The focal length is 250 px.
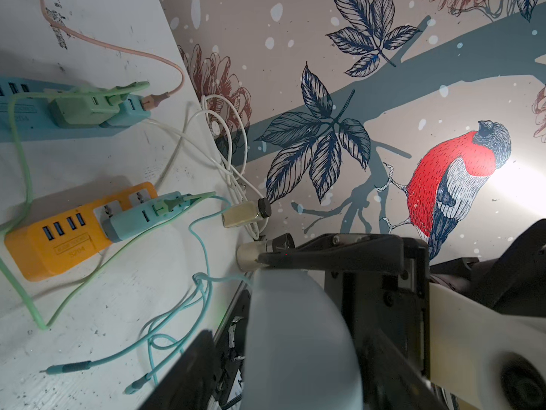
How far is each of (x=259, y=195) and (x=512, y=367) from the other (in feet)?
2.189

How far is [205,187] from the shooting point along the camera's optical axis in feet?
1.813

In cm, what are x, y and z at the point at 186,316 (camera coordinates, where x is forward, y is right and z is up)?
(42.1, -13.6, -16.5)

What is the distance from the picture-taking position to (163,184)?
439 mm

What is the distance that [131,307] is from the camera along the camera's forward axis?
336 millimetres

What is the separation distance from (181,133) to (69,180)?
23.7cm

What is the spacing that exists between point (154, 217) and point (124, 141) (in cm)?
15.7

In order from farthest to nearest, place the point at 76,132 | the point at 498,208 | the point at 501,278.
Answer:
the point at 498,208 > the point at 76,132 > the point at 501,278

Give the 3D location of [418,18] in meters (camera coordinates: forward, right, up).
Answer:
(0.502, 0.308, 0.368)

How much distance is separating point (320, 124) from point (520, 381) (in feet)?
1.958

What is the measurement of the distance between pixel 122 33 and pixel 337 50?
16.78 inches

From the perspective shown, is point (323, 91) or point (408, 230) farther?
point (408, 230)

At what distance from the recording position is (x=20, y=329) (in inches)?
9.39

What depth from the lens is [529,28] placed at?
459 millimetres

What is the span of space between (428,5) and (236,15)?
42.4 centimetres

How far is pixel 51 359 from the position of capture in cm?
25.4

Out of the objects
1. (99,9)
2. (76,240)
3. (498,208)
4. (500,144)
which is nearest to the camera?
(76,240)

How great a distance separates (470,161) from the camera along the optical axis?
569mm

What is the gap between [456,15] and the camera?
484 mm

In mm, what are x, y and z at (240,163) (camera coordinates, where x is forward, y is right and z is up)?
(724, -89, 112)

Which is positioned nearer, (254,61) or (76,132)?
(76,132)

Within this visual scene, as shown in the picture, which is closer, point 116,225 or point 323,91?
point 116,225

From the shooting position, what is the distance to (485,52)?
49.1cm
